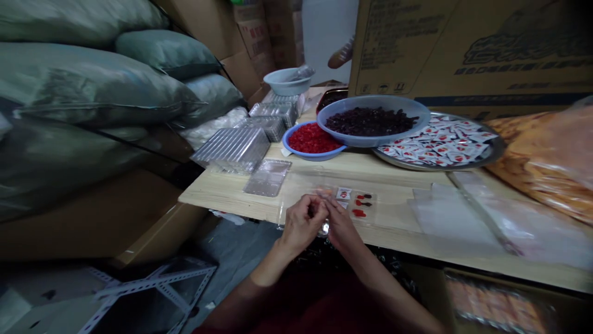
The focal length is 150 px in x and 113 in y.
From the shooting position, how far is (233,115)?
940mm

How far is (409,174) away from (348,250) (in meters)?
0.394

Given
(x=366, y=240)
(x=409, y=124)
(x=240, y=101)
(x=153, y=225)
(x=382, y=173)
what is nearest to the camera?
(x=366, y=240)

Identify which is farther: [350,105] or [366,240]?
[350,105]

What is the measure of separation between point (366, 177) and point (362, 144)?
149 millimetres

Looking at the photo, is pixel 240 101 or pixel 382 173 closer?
pixel 382 173

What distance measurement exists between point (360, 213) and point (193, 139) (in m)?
0.940

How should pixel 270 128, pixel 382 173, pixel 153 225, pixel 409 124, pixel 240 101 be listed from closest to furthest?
pixel 409 124, pixel 382 173, pixel 270 128, pixel 153 225, pixel 240 101

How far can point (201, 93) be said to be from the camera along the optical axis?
71.9 centimetres

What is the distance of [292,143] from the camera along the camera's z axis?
1.857ft

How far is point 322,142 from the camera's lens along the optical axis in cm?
53.1

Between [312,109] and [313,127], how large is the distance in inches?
12.33

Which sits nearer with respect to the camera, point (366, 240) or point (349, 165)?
point (366, 240)

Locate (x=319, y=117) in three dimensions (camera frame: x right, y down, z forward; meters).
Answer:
(0.064, -0.216, 0.488)

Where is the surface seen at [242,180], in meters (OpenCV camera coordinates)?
(-0.214, 0.071, 0.546)

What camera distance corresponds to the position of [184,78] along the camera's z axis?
65.5 centimetres

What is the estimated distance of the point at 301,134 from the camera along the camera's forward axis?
564 mm

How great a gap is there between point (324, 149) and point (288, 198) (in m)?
0.256

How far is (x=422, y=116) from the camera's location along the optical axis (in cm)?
39.5

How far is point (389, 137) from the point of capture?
428mm

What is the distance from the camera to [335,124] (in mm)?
497

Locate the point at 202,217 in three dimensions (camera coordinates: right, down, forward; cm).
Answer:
(-66.6, 46.8, 99.9)

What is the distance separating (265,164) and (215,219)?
939 millimetres
